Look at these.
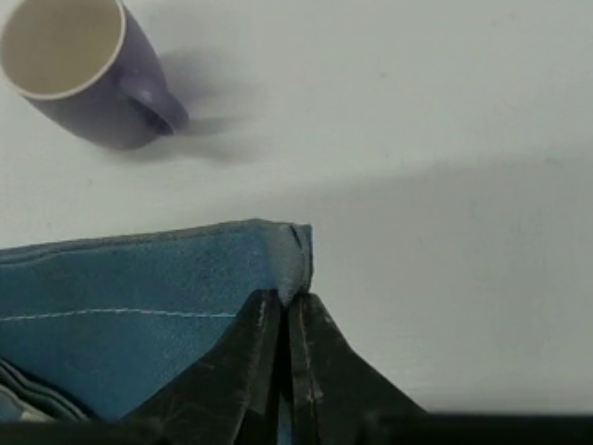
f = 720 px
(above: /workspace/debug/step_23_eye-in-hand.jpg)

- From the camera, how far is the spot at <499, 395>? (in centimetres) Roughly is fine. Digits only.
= 39
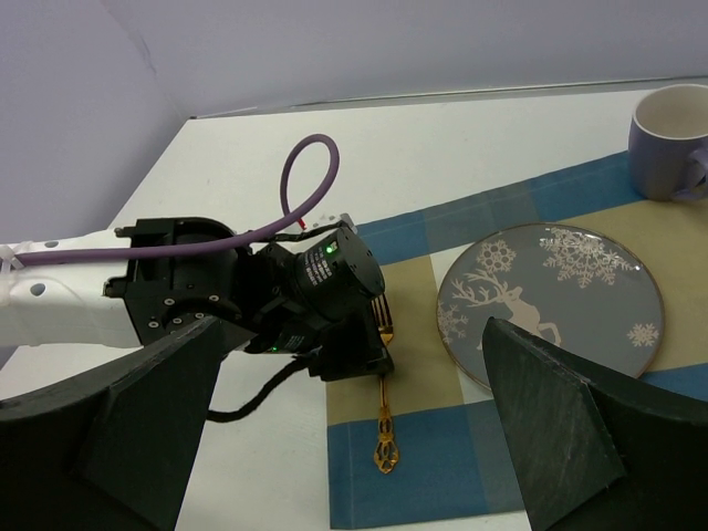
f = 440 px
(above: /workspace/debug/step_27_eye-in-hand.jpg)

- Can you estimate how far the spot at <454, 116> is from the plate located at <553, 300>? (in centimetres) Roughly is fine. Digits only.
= 36
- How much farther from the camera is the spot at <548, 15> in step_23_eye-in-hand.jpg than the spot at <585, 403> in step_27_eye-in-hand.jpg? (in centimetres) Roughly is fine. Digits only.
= 37
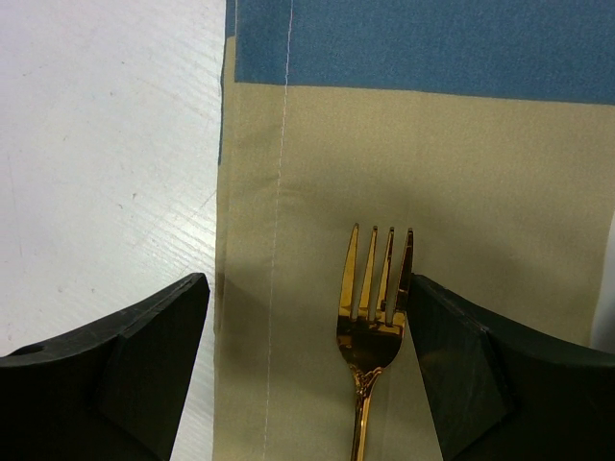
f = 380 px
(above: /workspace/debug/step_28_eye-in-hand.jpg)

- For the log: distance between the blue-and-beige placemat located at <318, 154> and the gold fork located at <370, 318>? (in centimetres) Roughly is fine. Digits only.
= 7
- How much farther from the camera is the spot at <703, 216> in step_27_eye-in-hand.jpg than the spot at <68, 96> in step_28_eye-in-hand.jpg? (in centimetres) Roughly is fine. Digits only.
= 29
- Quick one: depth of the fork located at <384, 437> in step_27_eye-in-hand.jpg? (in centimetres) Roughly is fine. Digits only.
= 43
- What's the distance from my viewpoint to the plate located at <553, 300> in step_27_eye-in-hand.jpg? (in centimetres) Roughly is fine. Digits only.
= 45
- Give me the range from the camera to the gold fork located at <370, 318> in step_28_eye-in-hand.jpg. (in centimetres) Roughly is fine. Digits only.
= 15
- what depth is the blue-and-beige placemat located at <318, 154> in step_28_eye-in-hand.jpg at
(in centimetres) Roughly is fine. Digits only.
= 15
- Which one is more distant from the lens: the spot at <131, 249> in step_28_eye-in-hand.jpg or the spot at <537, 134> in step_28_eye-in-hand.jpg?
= spot at <131, 249> in step_28_eye-in-hand.jpg
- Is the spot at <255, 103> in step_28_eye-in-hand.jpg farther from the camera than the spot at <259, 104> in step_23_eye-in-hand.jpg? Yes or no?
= No
